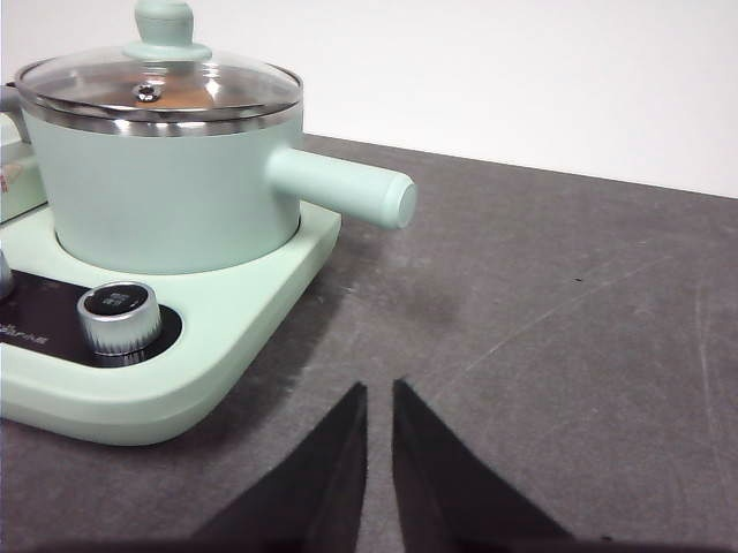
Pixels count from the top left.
(1) How much is the distance from the surface at (x=57, y=519) to the surface at (x=409, y=228)?
Solution: Approx. 364 mm.
(2) Depth of the surface at (x=680, y=225) from the viewer?
Solution: Approx. 572 mm.
(3) How much deeper does the surface at (x=273, y=364) sit in the image than the surface at (x=57, y=519)?
Solution: Approx. 98 mm.
(4) What's the length of the vector from the surface at (x=273, y=364) to the surface at (x=680, y=225)?
Solution: Approx. 480 mm.
